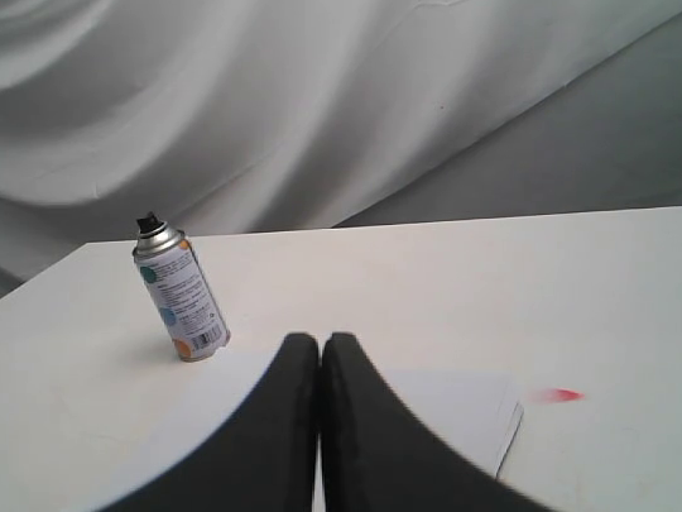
Forward distance along the approach axis, fingertips to the paper at [462, 412]?
11.1 inches
Which way must you shift to be aligned with the paper at [462, 412]: left or right?
right
